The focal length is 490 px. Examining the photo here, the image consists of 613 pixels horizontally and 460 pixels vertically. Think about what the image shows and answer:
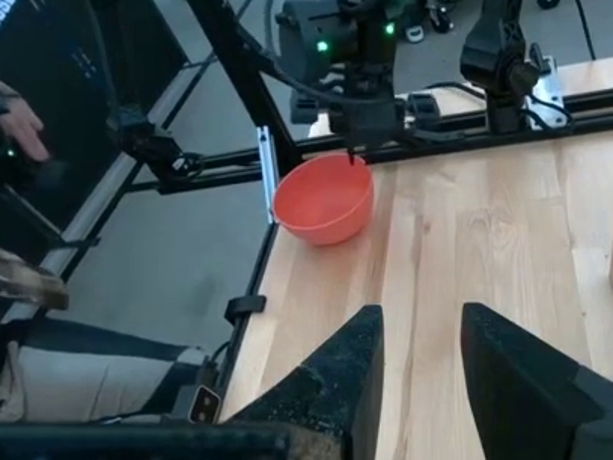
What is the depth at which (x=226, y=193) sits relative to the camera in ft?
8.058

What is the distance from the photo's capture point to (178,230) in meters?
2.392

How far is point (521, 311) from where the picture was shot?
1.715ft

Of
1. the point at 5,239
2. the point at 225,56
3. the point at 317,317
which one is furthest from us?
the point at 5,239

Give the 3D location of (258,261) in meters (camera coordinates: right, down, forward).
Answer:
(-0.070, 0.048, 0.752)

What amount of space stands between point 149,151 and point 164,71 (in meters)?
3.016

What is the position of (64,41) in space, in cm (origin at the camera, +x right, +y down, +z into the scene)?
(-130.4, -102.5, 284.8)

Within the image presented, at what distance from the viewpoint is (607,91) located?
673 mm

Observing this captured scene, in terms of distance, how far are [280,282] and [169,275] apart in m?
1.586

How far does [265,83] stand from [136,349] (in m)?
0.547

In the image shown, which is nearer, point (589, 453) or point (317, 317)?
point (589, 453)

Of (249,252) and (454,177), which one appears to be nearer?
(454,177)

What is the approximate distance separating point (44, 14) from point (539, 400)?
3.253 m

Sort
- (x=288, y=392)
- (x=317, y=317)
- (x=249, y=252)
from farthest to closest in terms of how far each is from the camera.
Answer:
(x=249, y=252) > (x=317, y=317) > (x=288, y=392)

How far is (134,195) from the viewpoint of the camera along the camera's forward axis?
2.771m

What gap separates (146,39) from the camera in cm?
349.3

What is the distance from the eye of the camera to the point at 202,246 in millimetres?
2230

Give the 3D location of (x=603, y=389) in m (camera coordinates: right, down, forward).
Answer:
(0.040, 0.022, 0.061)

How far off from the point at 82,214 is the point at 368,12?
263.6 cm

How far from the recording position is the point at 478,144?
0.720 metres

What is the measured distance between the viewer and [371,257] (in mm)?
666

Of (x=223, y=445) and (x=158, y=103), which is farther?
(x=158, y=103)

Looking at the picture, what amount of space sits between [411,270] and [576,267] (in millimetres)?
199
